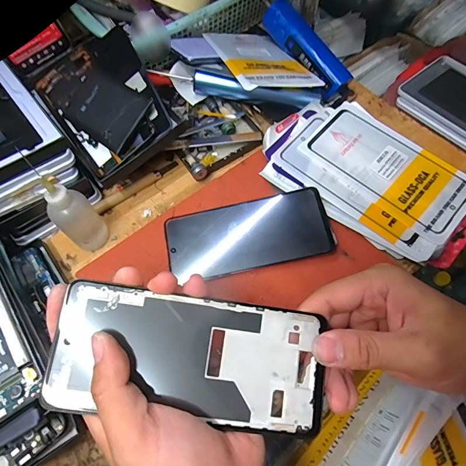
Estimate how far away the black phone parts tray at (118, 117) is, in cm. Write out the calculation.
Opposite edges: (71, 50), (148, 160)
Physical size: about 14.6 cm
Size in pixels = sqrt((148 - 71)^2 + (160 - 50)^2) = 134 px
Focal length: about 340 px
Distance = focal length * physical size / size in pixels = 340 * 14.6 / 134 = 37.0 cm
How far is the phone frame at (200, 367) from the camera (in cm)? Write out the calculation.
Opposite edges: (52, 344), (324, 374)
Physical size: about 16.9 cm
Size in pixels = sqrt((324 - 52)^2 + (374 - 344)^2) = 274 px
Distance = focal length * physical size / size in pixels = 340 * 16.9 / 274 = 21.0 cm
